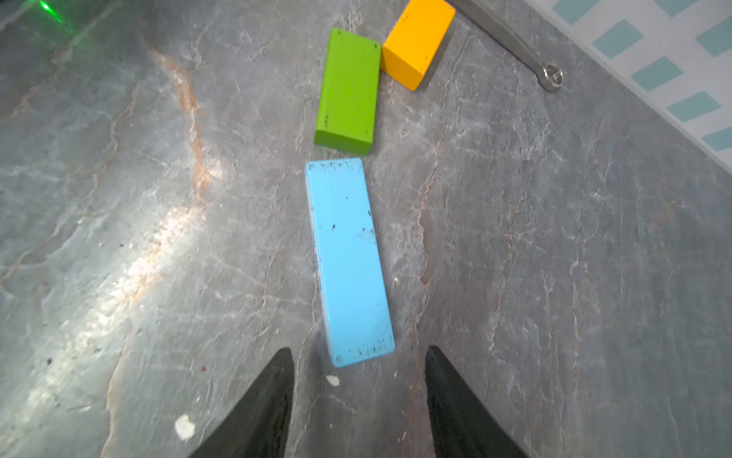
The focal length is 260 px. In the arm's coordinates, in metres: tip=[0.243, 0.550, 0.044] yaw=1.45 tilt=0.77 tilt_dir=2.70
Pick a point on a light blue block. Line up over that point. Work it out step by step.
Light blue block: at (359, 333)
Going straight down, the gripper lands at: (350, 358)
Error right in the image ~ 0.004 m
Error up in the image ~ 0.010 m
Image right, in the arm's axes = (cos(yaw), sin(yaw)) = (cos(1.45), sin(1.45)) = (0.121, 0.993)
Image up, in the arm's axes = (-sin(yaw), cos(yaw)) = (-0.993, 0.121)
Move = error right * image right + error up * image up = 0.004 * (0.121, 0.993) + 0.010 * (-0.993, 0.121) = (-0.009, 0.005) m
Target = tip + move = (0.243, 0.550) + (-0.009, 0.005) = (0.234, 0.555) m
Distance to move = sqrt((-0.009)**2 + 0.005**2) = 0.010 m
Lined up to begin with (within 0.02 m)? 0.010 < 0.02, so yes
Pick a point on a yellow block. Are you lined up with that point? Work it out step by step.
Yellow block: at (410, 46)
Going straight down, the gripper lands at: (350, 358)
Error right in the image ~ 0.032 m
Error up in the image ~ 0.159 m
Image right, in the arm's axes = (cos(yaw), sin(yaw)) = (cos(1.45), sin(1.45)) = (0.121, 0.993)
Image up, in the arm's axes = (-sin(yaw), cos(yaw)) = (-0.993, 0.121)
Move = error right * image right + error up * image up = 0.032 * (0.121, 0.993) + 0.159 * (-0.993, 0.121) = (-0.154, 0.051) m
Target = tip + move = (0.243, 0.550) + (-0.154, 0.051) = (0.089, 0.601) m
Distance to move = sqrt((-0.154)**2 + 0.051**2) = 0.162 m
Lined up (within 0.02 m)? 0.162 >= 0.02, so no
